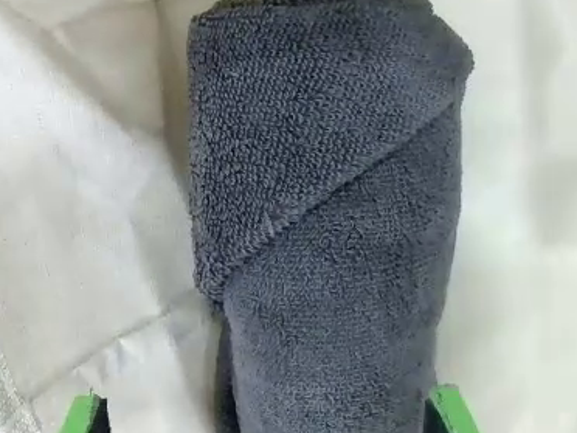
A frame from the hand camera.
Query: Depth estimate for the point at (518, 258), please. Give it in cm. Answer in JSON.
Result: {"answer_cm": 20.0}
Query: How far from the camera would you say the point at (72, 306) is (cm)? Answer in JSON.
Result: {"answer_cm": 16.1}
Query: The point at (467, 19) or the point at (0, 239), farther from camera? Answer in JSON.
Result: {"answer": "point at (467, 19)"}
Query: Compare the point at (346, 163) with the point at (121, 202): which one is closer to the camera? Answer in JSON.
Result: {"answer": "point at (346, 163)"}
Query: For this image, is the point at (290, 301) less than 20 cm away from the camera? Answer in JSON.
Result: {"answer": true}
